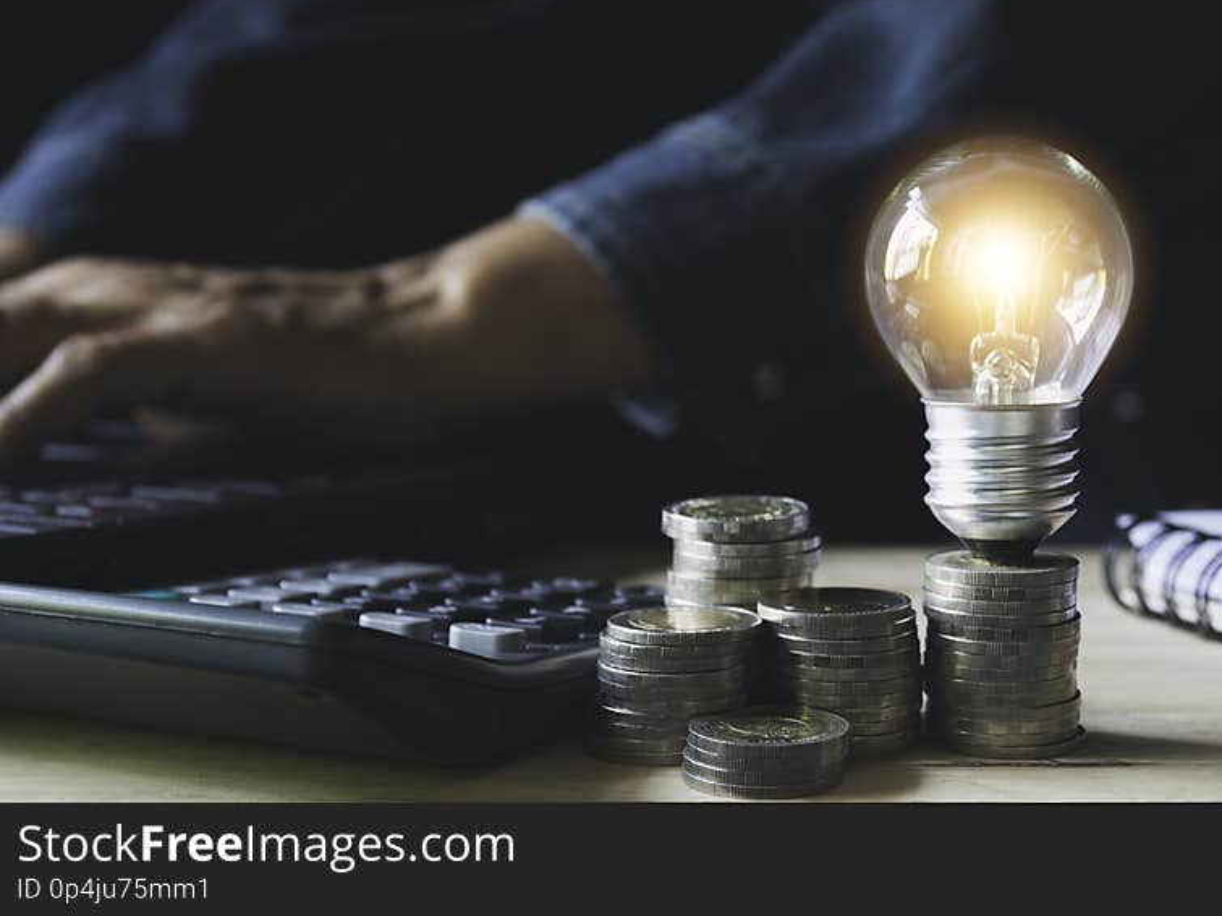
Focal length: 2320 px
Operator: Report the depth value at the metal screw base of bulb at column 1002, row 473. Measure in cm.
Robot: 38 centimetres
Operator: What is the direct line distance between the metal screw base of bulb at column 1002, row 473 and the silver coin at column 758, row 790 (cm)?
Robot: 7 centimetres
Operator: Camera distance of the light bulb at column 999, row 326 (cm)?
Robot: 41 centimetres
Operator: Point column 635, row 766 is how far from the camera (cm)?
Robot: 38 centimetres
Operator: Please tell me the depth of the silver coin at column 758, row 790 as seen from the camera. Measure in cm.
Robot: 36 centimetres
